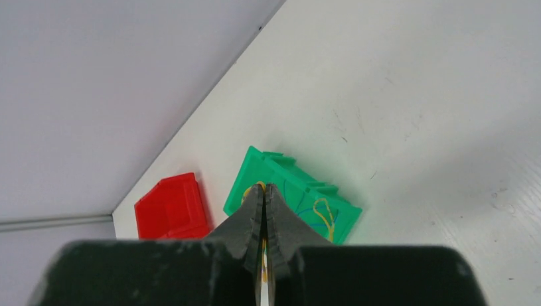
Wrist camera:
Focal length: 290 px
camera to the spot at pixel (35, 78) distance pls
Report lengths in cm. 48.3 cm
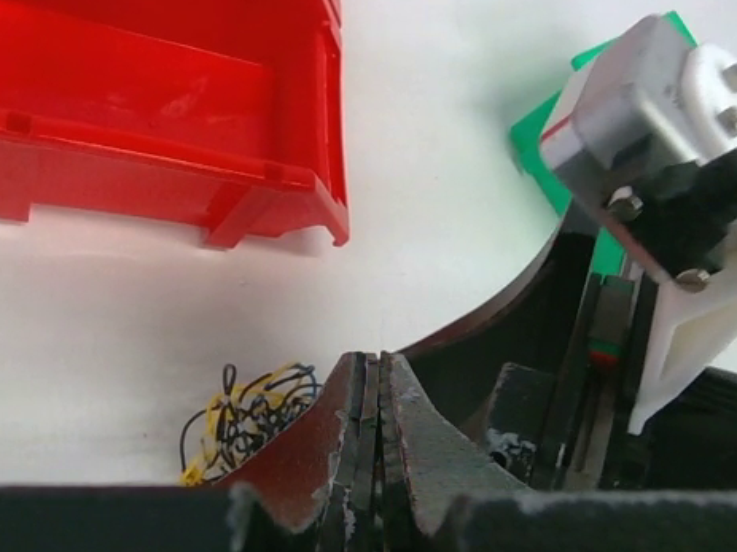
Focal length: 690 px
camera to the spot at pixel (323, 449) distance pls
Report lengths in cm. 8.9 cm
